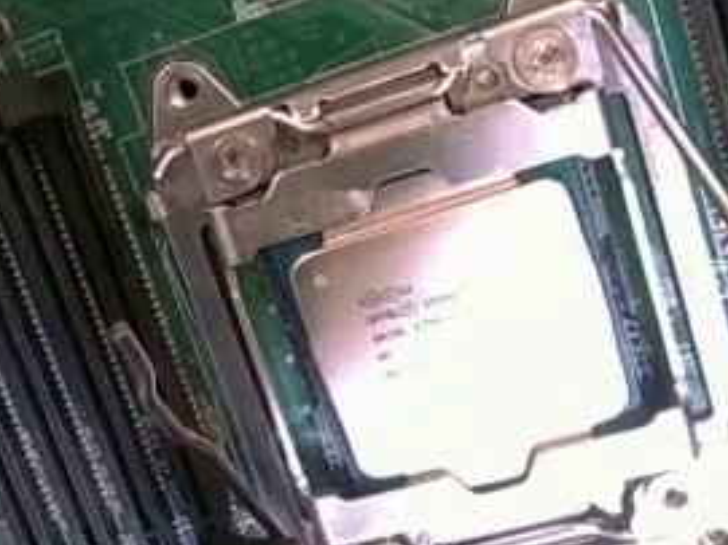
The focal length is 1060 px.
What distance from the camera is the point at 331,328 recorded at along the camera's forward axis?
0.540ft

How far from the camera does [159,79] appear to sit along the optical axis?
0.160 meters

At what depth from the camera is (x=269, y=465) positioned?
0.574 ft

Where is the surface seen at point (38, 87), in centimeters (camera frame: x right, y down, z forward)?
(-4.6, -2.6, 14.4)

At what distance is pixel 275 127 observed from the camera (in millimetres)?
159

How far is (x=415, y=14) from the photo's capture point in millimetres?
160

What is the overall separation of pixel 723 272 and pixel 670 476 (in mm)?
32

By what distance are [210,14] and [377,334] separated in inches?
2.16

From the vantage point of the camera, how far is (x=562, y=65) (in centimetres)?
15.5

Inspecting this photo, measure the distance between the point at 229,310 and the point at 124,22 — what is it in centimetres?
4.8

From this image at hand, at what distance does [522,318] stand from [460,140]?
2.9 centimetres

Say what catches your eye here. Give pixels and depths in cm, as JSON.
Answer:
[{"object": "motherboard socket", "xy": [240, 162], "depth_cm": 15.9}, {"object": "cpu", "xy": [471, 328], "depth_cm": 16.5}]

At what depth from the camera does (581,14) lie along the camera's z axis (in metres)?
0.155

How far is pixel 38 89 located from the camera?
14.4 cm

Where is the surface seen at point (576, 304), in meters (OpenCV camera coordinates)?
(0.030, 0.005, 0.165)
